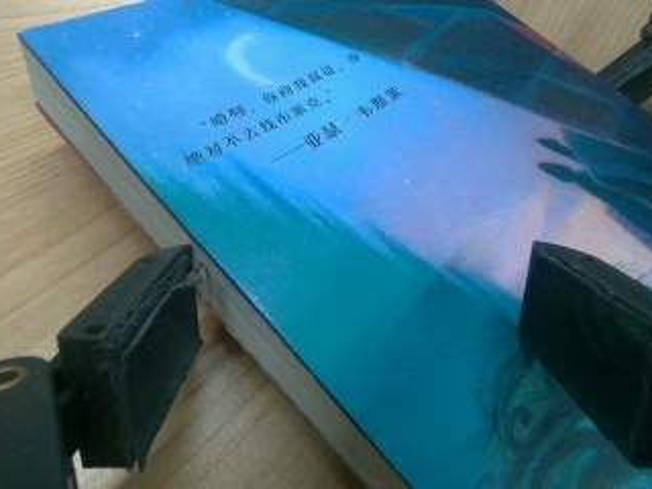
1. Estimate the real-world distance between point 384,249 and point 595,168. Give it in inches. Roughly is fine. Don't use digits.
Three inches.
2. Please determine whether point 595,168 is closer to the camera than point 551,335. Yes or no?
No.
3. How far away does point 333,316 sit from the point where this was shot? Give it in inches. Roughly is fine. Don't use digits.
Three inches.
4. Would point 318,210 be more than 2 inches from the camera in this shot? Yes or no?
Yes.
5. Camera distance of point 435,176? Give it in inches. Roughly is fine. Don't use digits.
Four inches.
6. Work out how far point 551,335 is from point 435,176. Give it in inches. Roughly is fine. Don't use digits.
Two inches.
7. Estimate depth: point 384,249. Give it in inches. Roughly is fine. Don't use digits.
Four inches.
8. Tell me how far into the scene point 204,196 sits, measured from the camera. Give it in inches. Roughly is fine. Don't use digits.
Four inches.
